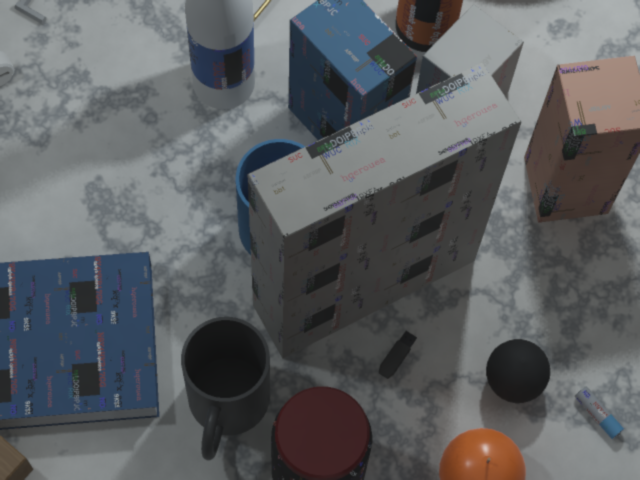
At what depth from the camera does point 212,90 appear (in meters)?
1.41

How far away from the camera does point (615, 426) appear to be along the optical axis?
131.8cm

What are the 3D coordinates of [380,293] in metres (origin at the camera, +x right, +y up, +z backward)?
(0.053, -0.047, -1.324)

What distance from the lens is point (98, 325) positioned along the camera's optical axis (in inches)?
51.97

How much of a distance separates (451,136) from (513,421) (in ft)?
1.08

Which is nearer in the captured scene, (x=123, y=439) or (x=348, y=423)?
(x=348, y=423)

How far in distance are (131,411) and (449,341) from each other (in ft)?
0.95

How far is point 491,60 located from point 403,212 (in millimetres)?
253

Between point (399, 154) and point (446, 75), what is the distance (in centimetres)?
26.4

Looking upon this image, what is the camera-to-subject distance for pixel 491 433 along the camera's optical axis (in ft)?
4.16

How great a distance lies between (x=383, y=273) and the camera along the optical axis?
1.28 m

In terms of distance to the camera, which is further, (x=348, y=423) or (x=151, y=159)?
(x=151, y=159)

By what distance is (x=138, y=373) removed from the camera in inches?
51.37

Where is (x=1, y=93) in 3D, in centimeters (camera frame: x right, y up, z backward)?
(-30.4, 14.0, -144.0)

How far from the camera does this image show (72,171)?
4.629 ft

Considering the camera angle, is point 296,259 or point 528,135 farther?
point 528,135

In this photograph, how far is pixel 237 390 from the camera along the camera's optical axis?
133.1 cm
